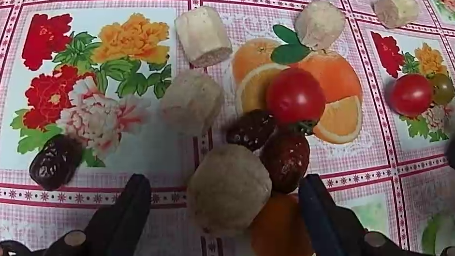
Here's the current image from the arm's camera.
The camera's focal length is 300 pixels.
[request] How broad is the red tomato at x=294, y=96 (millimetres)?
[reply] 30 mm.
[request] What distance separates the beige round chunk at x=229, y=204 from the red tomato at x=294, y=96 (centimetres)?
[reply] 6.0 cm.
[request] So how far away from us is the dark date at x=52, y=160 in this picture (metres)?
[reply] 0.113 m.
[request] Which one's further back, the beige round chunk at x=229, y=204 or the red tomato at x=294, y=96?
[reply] The red tomato.
